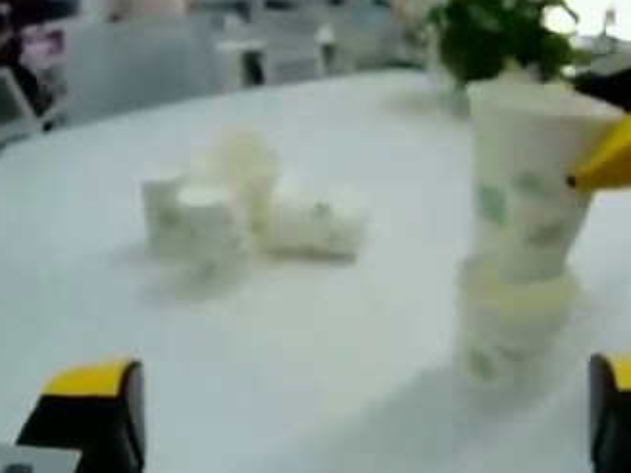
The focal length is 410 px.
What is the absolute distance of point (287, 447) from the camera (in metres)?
0.221

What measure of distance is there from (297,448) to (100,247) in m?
0.327

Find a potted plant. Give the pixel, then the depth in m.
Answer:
(493,27), 0.636 m

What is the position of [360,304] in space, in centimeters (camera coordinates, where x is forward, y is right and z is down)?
(32.9, 3.6, 5.6)

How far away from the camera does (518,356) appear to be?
0.667ft

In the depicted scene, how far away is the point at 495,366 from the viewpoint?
0.216m

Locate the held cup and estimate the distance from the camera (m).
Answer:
(530,177), 0.148 m

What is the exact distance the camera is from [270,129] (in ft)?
2.532

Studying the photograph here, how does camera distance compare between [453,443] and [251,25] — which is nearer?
[453,443]

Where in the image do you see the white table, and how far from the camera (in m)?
(83,295), 0.348 m

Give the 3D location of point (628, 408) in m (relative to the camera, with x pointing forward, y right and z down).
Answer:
(0.063, 0.065, 0.040)

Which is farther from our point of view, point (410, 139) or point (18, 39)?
point (18, 39)

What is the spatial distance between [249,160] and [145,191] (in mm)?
109

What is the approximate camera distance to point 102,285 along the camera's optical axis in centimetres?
36.1

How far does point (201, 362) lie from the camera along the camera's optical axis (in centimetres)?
28.2

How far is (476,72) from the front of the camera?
2.394ft

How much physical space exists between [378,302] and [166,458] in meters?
0.202

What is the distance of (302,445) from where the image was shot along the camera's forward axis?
0.725 ft

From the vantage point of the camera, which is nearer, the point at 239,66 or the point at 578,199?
the point at 578,199

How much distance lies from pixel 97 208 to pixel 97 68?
690mm
